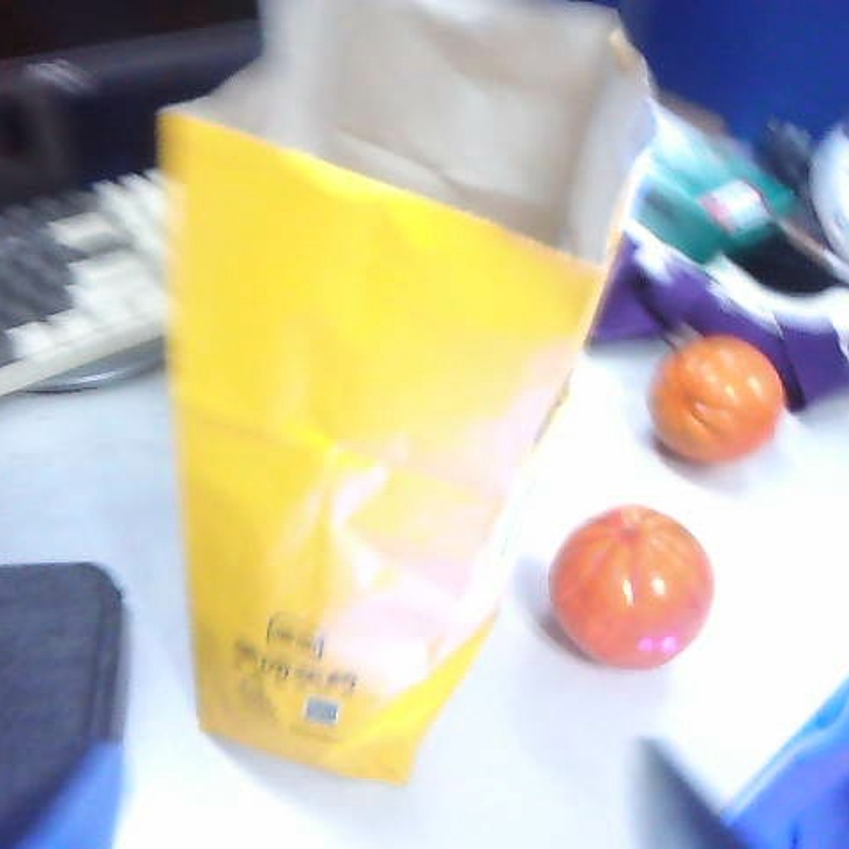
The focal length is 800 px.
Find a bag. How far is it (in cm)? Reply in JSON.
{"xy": [391, 190], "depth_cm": 16.3}
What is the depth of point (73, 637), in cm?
35.8
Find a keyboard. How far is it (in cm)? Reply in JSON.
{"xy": [2, 301], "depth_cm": 48.9}
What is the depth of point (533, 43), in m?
0.271
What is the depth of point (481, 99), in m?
0.290
